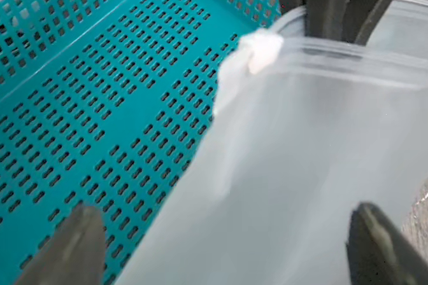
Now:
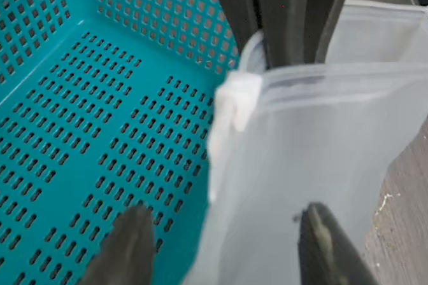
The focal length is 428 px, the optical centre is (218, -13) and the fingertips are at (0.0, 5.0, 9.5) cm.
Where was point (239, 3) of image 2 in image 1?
out of view
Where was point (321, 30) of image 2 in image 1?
[366, 16]
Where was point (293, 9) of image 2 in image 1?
out of view
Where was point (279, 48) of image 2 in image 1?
[317, 25]
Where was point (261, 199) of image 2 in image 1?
[274, 151]
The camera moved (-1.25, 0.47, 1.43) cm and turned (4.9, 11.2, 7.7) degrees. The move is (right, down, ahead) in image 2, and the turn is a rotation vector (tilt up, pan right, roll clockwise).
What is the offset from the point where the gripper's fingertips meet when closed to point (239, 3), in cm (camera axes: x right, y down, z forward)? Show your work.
Same point in image 1: out of view, so can't triangulate
Estimated depth ~ 13.1 cm
Right of the camera = (x - centre x) * depth / focal length = (239 - 218) * 13.1 / 428 = 0.6 cm
Down from the camera = (y - centre y) * depth / focal length = (3 - (-13)) * 13.1 / 428 = 0.5 cm
From the fingertips = (right, down, depth) - fingertips = (0.6, 0.5, 13.1) - (0.0, 5.0, 9.5) = (0.6, -4.5, 3.6) cm
Between the fingers? no
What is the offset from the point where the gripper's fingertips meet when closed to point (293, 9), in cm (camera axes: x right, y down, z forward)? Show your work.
Same point in image 1: out of view, so can't triangulate
Estimated depth ~ 12.5 cm
Right of the camera = (x - centre x) * depth / focal length = (293 - 218) * 12.5 / 428 = 2.2 cm
Down from the camera = (y - centre y) * depth / focal length = (9 - (-13)) * 12.5 / 428 = 0.6 cm
From the fingertips = (right, down, depth) - fingertips = (2.2, 0.6, 12.5) - (0.0, 5.0, 9.5) = (2.2, -4.4, 3.0) cm
Between the fingers? no
